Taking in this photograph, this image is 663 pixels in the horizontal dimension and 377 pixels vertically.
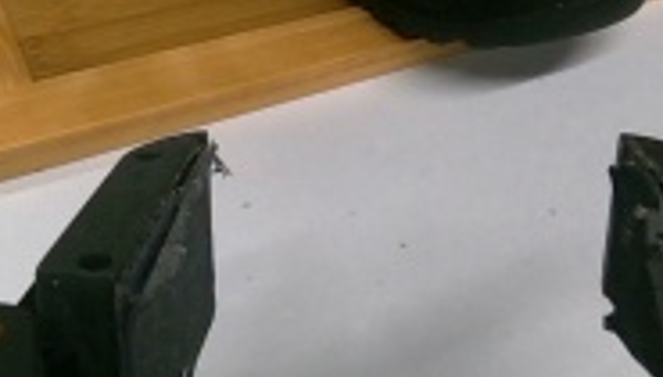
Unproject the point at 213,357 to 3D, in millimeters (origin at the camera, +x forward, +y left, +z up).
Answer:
(158, 24, -34)

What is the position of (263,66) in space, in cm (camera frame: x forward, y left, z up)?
(20.5, 1.8, 3.2)

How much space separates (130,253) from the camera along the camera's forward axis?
0.07 m

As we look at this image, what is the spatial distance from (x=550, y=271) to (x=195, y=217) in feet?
0.37

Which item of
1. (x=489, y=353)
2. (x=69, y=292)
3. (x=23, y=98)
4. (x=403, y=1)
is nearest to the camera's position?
(x=69, y=292)

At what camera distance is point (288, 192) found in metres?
0.19

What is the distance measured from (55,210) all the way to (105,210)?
0.10 m

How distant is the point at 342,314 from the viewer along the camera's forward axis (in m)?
0.17

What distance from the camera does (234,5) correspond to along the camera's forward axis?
0.23m

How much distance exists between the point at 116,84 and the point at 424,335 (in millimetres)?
97

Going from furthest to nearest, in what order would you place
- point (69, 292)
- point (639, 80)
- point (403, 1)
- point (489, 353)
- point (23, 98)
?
point (639, 80)
point (403, 1)
point (23, 98)
point (489, 353)
point (69, 292)

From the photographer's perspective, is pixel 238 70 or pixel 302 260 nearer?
pixel 302 260

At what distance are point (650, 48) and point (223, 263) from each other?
0.509 feet

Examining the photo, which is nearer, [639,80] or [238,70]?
[238,70]

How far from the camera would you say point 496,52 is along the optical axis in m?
0.23

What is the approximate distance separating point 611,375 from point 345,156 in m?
0.08

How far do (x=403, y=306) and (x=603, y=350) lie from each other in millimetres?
44

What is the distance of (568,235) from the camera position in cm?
18.8

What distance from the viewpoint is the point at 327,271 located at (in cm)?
17.4

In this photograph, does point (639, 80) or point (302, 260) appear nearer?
point (302, 260)

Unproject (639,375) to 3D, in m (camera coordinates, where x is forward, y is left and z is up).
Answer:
(0.165, -0.065, -0.039)

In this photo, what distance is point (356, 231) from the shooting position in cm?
18.3

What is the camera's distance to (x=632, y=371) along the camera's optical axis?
6.49 inches
